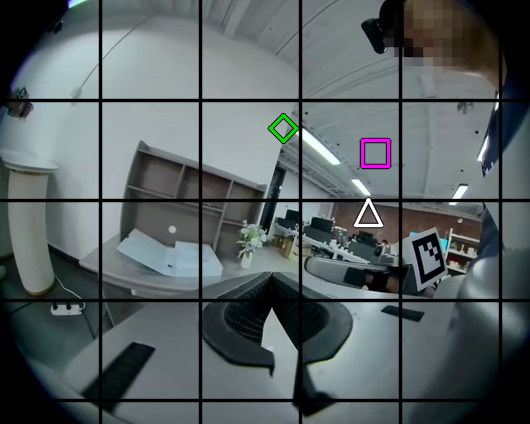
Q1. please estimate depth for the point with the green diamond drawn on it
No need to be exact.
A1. 3 feet.

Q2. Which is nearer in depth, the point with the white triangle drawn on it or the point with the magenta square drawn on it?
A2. The point with the magenta square drawn on it.

